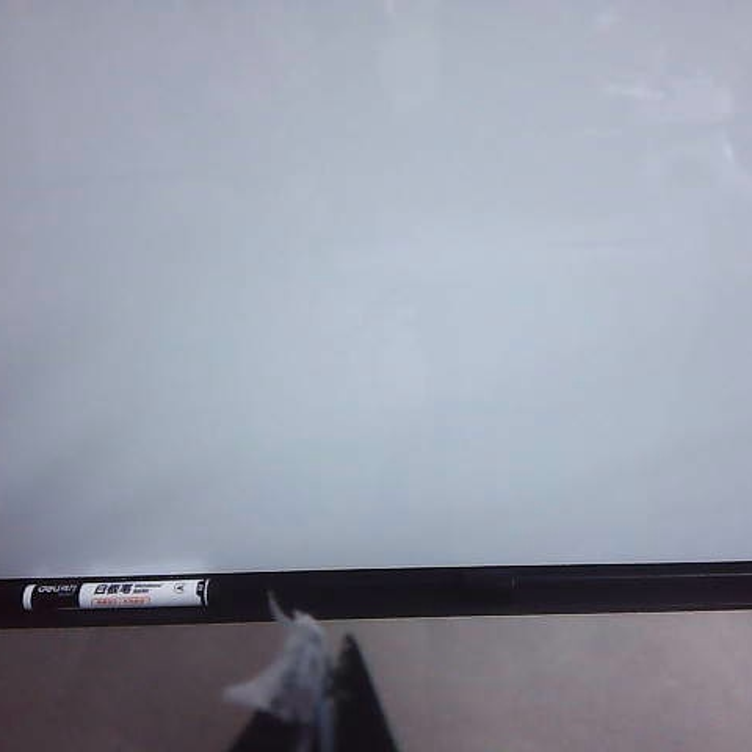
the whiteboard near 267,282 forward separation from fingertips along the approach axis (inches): 11.5
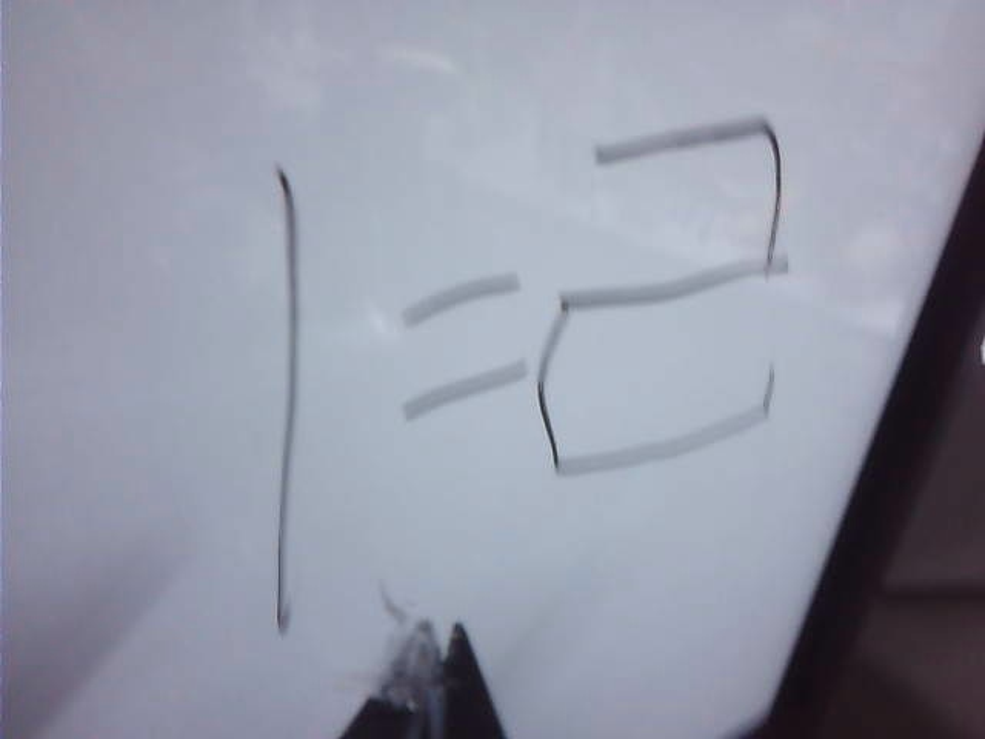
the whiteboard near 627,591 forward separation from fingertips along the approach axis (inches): 5.5
